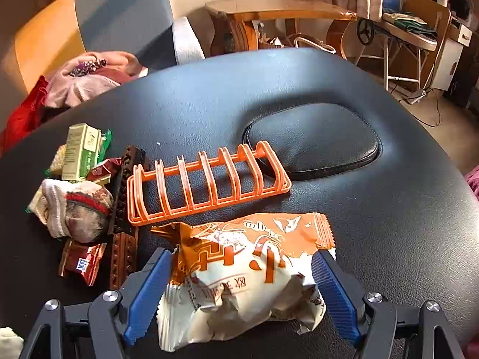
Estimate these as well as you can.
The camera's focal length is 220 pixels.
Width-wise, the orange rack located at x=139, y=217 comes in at 0.05 m.
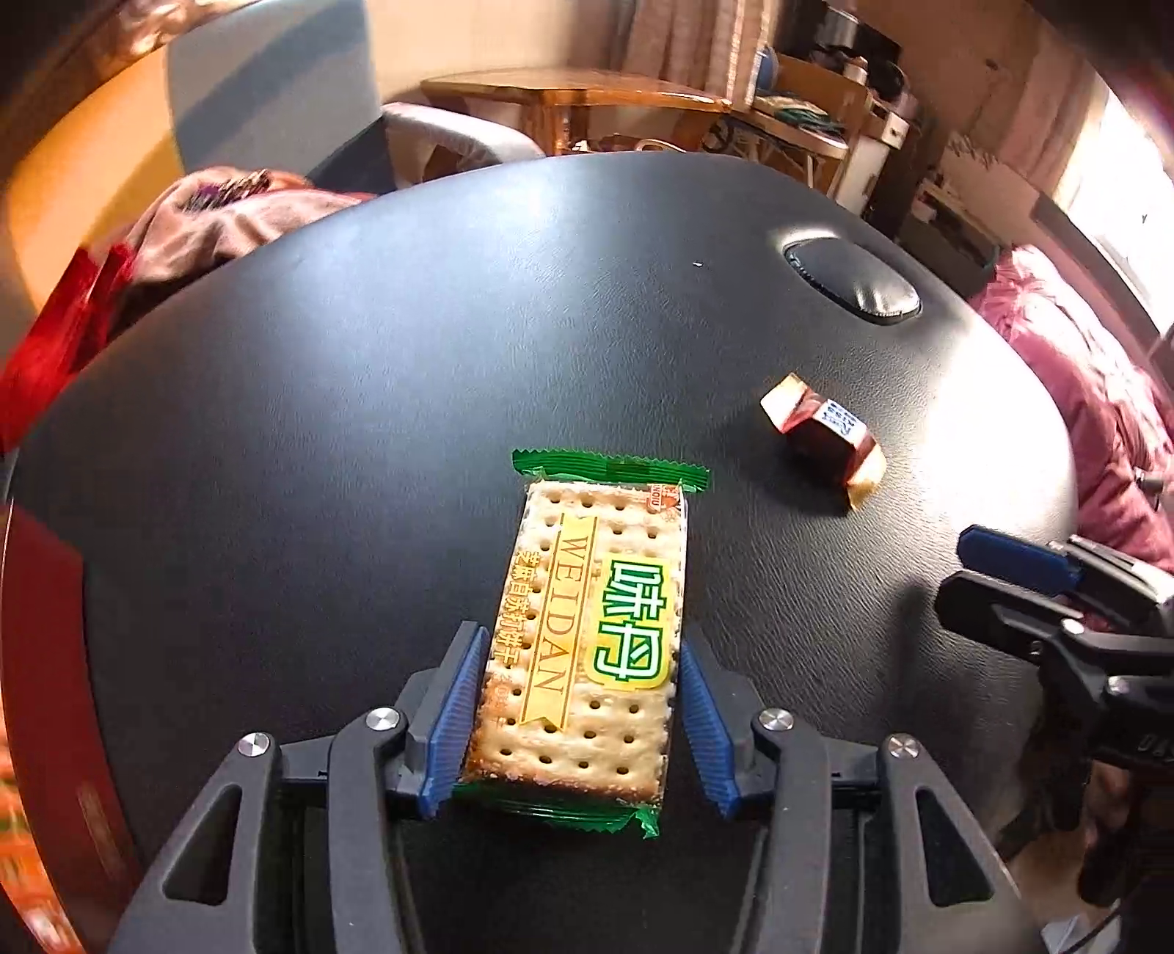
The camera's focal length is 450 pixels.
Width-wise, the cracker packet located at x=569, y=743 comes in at 0.05 m.
